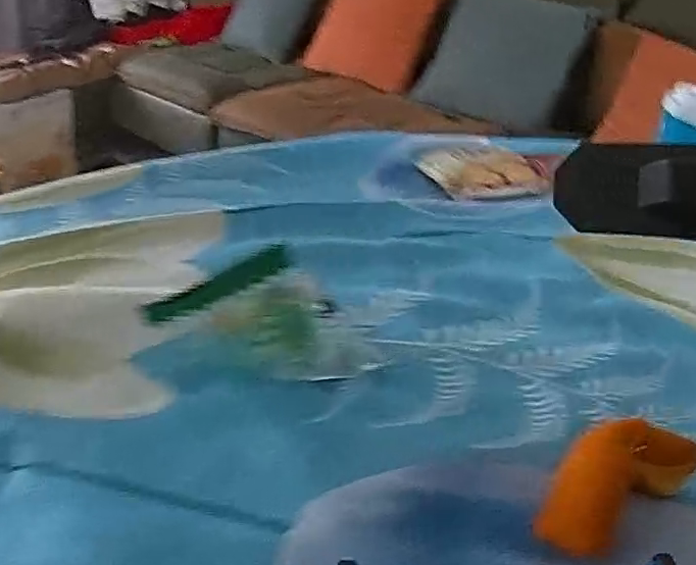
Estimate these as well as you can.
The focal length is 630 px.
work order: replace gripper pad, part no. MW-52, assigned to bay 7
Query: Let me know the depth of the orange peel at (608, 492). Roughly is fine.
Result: The orange peel at (608, 492) appears at a camera distance of 6 in.
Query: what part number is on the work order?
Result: part no. MW-52
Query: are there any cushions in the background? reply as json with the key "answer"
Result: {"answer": "yes"}
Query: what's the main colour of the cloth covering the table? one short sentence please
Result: the cloth is mostly blue.
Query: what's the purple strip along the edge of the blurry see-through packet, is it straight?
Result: it's straight, but green, not purple
